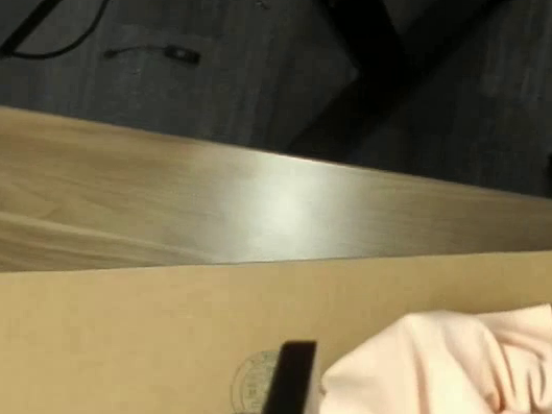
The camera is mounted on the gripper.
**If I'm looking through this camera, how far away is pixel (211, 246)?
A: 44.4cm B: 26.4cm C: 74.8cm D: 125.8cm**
C

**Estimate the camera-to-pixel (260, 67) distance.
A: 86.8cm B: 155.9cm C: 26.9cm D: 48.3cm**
B

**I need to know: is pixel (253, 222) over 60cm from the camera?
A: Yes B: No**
A

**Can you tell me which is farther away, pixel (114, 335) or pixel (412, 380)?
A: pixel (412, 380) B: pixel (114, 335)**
B

